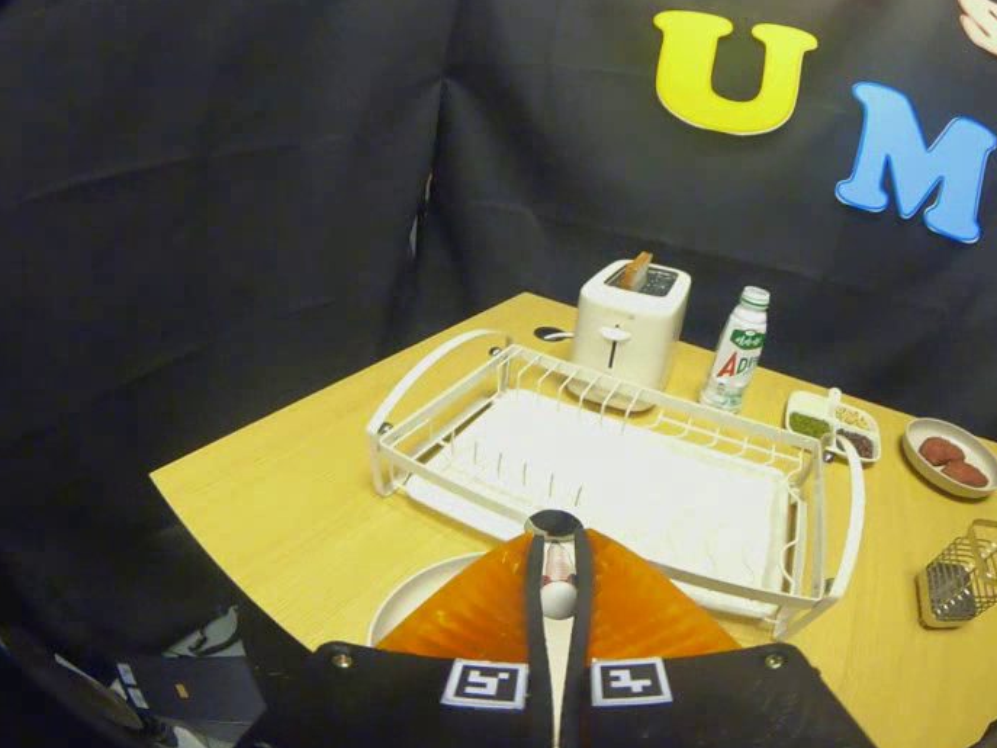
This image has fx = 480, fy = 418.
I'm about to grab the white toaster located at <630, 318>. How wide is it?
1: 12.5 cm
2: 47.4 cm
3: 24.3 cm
1
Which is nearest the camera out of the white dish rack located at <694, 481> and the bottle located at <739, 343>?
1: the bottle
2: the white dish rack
2
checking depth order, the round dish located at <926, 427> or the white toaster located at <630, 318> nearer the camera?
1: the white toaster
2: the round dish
1
